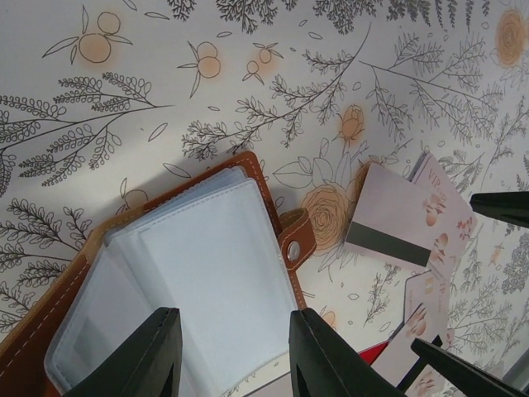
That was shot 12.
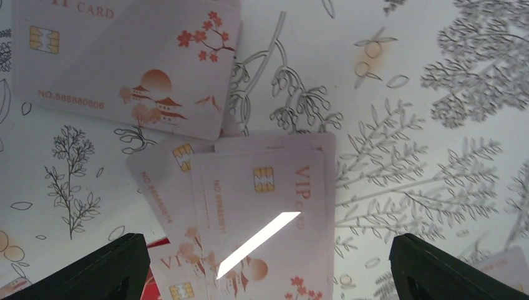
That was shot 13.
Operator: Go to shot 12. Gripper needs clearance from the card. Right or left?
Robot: left
